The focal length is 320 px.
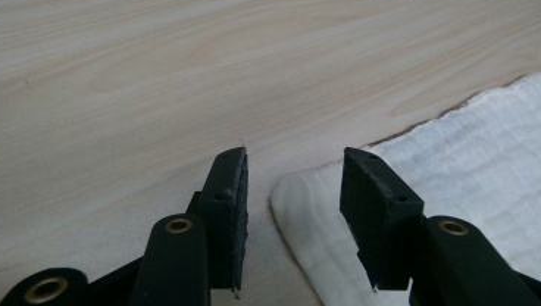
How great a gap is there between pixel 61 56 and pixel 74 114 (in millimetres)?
34

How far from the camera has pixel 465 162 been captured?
0.143 meters

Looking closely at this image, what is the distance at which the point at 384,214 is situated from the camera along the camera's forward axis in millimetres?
74

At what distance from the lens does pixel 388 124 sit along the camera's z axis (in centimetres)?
14.8

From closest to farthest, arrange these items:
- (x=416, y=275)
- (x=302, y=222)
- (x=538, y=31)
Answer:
(x=416, y=275)
(x=302, y=222)
(x=538, y=31)

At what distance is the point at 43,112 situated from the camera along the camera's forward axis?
131mm

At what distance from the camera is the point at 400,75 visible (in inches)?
6.39

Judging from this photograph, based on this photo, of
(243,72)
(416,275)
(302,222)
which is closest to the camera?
(416,275)

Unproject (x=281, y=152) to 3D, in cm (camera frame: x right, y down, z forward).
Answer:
(0.5, 0.0, 13.5)

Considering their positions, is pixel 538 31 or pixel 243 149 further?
pixel 538 31

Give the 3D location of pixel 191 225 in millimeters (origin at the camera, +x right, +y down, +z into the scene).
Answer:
(-17, 16, 69)

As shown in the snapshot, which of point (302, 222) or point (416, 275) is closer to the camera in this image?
point (416, 275)

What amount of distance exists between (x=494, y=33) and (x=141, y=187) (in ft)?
0.686

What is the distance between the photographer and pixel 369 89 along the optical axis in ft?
0.511

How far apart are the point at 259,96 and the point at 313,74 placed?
30mm

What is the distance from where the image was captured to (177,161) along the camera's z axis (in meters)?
0.128

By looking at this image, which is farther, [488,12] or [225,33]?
[488,12]

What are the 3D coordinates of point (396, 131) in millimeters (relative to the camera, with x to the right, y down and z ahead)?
(57, -10, 146)

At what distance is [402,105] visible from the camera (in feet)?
0.504

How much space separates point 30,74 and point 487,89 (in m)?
0.220

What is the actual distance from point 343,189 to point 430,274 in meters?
0.045

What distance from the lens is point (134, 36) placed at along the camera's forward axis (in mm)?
155

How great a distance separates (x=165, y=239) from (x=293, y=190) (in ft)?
0.230
